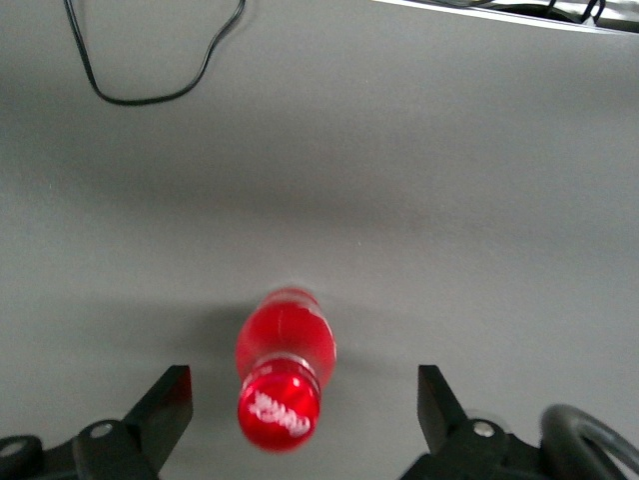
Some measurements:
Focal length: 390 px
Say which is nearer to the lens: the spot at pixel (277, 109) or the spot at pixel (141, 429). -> The spot at pixel (141, 429)
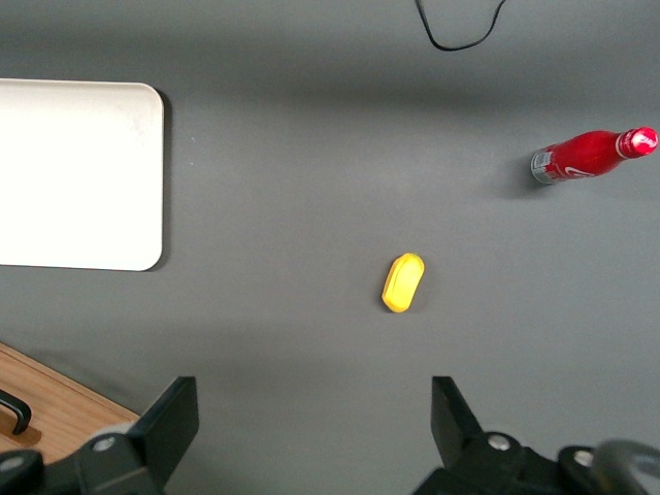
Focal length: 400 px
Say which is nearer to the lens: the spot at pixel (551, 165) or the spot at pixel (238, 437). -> The spot at pixel (551, 165)
